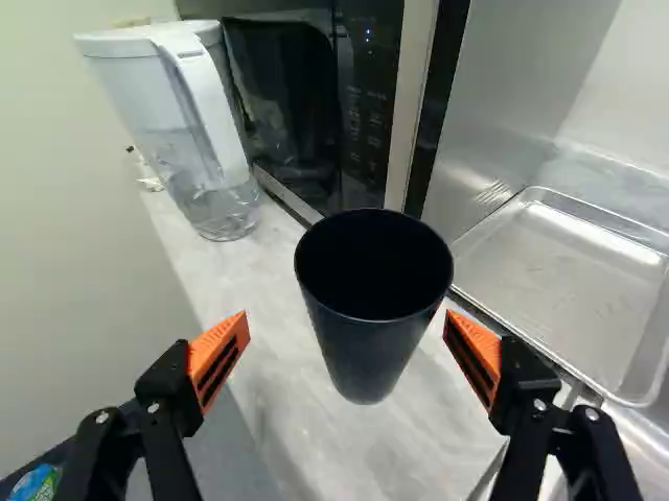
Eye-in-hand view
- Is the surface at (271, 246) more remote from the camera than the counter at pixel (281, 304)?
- Yep.
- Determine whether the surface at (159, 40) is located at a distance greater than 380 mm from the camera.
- Nope.
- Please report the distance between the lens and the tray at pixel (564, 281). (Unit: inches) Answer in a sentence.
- The tray at pixel (564, 281) appears at a camera distance of 12.9 in.
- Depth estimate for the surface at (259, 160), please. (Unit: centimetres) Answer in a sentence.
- In camera coordinates, the surface at (259, 160) has a depth of 42.8 cm.
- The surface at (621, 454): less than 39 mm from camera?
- Nope.
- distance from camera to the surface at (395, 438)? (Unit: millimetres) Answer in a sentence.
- Along the camera's viewing axis, the surface at (395, 438) is 218 mm out.
